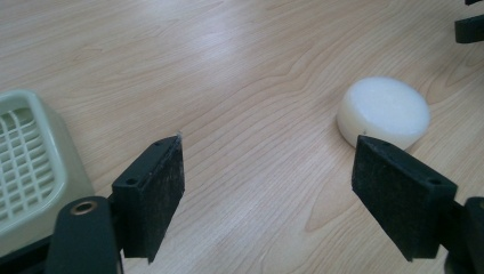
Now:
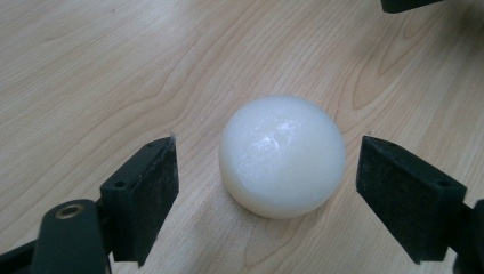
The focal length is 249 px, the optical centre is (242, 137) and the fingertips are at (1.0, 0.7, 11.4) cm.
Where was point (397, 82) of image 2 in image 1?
[461, 92]
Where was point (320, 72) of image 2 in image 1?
[400, 78]
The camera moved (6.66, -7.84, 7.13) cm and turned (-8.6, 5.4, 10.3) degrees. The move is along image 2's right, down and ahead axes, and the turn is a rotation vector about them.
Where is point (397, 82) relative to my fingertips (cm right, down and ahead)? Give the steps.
Match in image 1: (461, 92)
Lens distortion: small
Corrected for the turn = (461, 92) rotated by (8.6, -5.4, -10.3) degrees = (418, 21)
Disparity in y = 21 - 82 = -61 px
Pixels from centre = 21 - 137 = -116 px
Depth = (focal length * move down - pixels from centre * move ahead) / disparity = (249 * (-7.84) - (-116) * 7.13) / (-61) = (-1952.16 - (-827.08)) / (-61) = -1125.08 / (-61) = 18.4 cm
Right of the camera: about 11.6 cm
Down from the camera: about -4.1 cm
From the fingertips = (right, down, depth) - fingertips = (11.6, -4.1, 18.4) - (1.0, 0.7, 11.4) = (10.6, -4.8, 7.0) cm
Between the fingers? no
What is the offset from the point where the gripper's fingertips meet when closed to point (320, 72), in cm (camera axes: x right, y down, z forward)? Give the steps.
Match in image 1: (400, 78)
Lens distortion: small
Corrected for the turn = (400, 78) rotated by (8.6, -5.4, -10.3) degrees = (360, 15)
Disparity in y = 15 - 72 = -57 px
Pixels from centre = 15 - 137 = -122 px
Depth = (focal length * move down - pixels from centre * move ahead) / disparity = (249 * (-7.84) - (-122) * 7.13) / (-57) = (-1952.16 - (-869.86)) / (-57) = -1082.3 / (-57) = 19.0 cm
Right of the camera = (x - centre x) * depth / focal length = (320 - 242) * 19.0 / 249 = 6.0 cm
Down from the camera = (y - centre y) * depth / focal length = (72 - 137) * 19.0 / 249 = -5.0 cm
From the fingertips = (right, down, depth) - fingertips = (6.0, -5.0, 19.0) - (1.0, 0.7, 11.4) = (5.0, -5.7, 7.6) cm
Between the fingers? no
